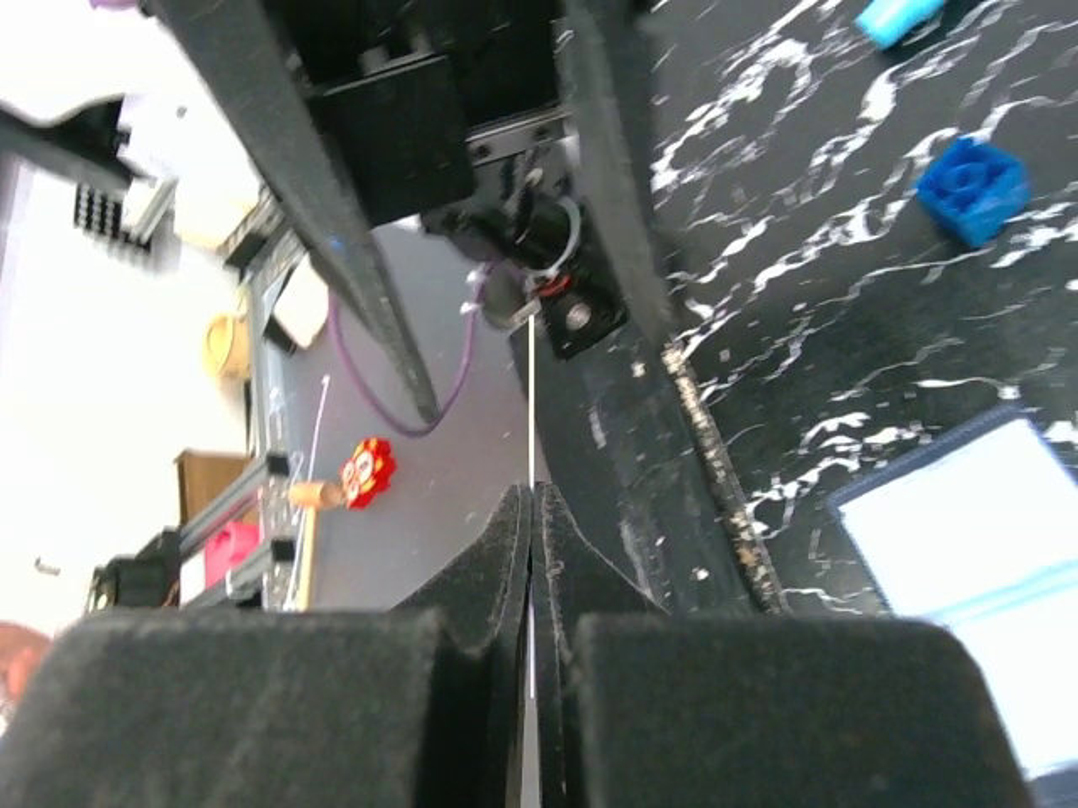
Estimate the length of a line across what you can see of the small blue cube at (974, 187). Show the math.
Real size ≈ 4.8 cm
Edge pixels: (942, 153), (1006, 222)
Size in the image = sqrt((1006 - 942)^2 + (222 - 153)^2) = 94 px
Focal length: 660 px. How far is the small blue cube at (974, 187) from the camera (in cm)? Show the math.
Distance = focal length * real size / size in the image = 660 * 4.8 / 94 = 33.7 cm
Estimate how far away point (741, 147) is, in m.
0.448
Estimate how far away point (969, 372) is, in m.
0.332
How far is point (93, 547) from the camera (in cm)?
200.1
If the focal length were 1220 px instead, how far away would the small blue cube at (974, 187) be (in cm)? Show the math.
Distance = focal length * real size / size in the image = 1220 * 4.8 / 94 = 62.3 cm
